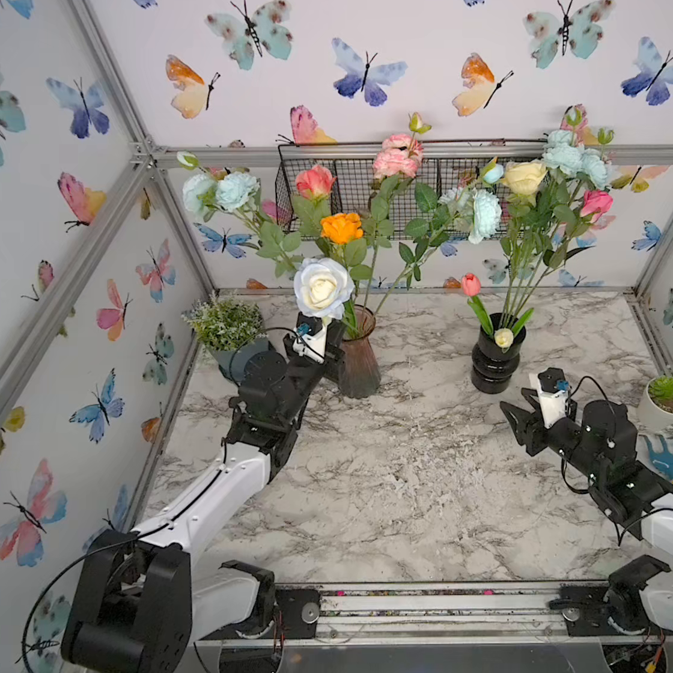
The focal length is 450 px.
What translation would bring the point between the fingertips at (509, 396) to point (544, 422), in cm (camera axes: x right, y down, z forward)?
3.2, 2.7, -9.9
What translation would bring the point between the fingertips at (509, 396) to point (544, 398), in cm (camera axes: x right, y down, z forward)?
2.8, -1.2, -10.9
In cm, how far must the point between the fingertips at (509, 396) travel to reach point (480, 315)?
17.7
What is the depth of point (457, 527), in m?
0.848
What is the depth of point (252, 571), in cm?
66.7
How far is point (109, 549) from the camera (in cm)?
41.4
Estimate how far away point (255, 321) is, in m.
1.000
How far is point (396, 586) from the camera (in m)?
0.787
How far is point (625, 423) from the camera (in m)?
0.608
